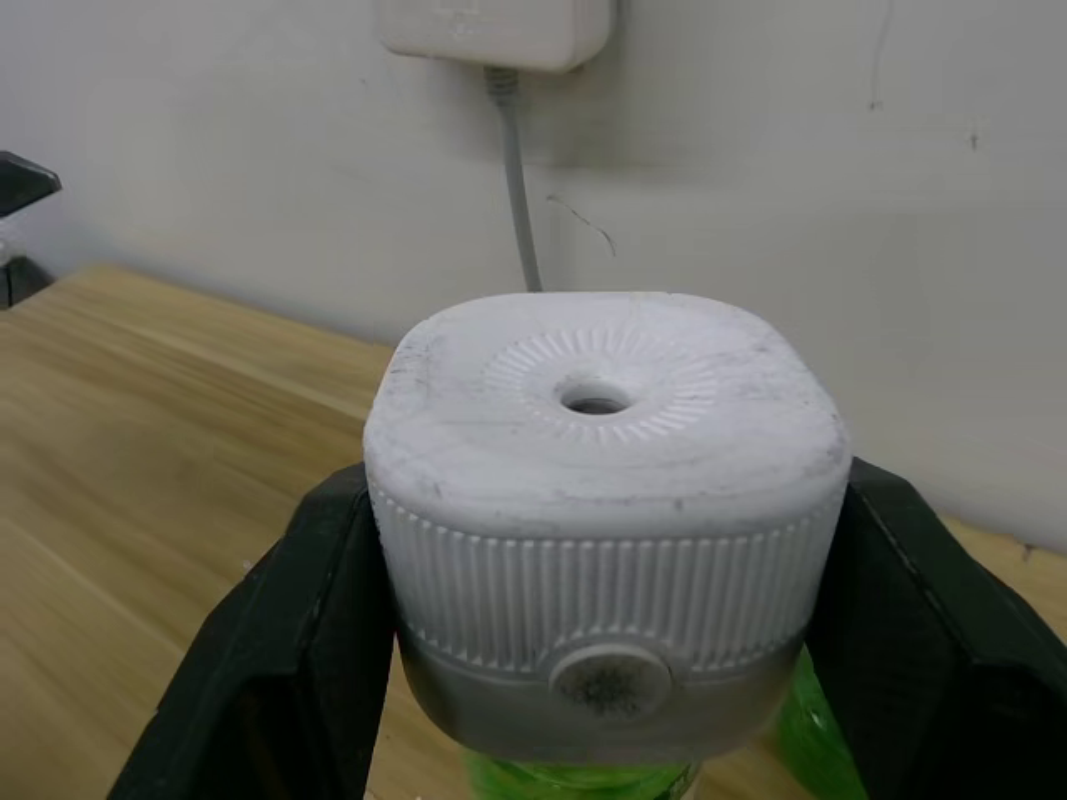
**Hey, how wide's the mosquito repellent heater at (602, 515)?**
I'd say 0.049 m.

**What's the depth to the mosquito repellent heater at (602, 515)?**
0.061 m or so.

